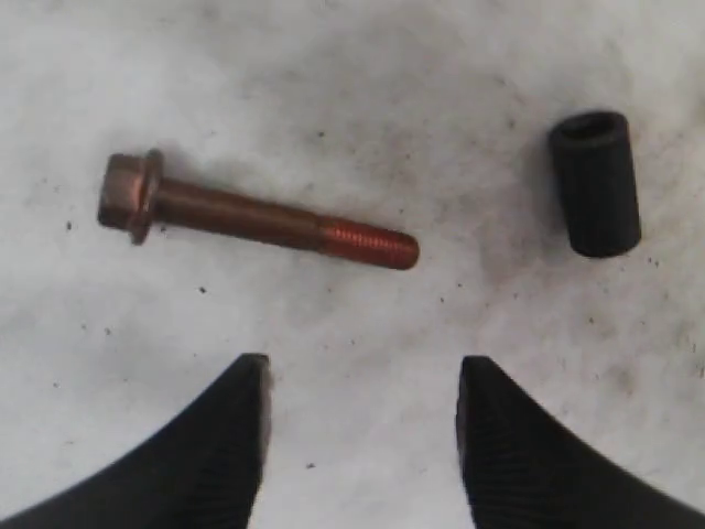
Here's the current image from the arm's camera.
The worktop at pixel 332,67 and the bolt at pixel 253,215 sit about 3.7 centimeters from each other.
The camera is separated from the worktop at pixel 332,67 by 12.0 centimeters.
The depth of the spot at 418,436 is 17.7 centimeters.
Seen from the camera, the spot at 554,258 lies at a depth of 16.1 centimeters.
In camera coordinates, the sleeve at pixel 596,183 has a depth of 13.5 centimeters.
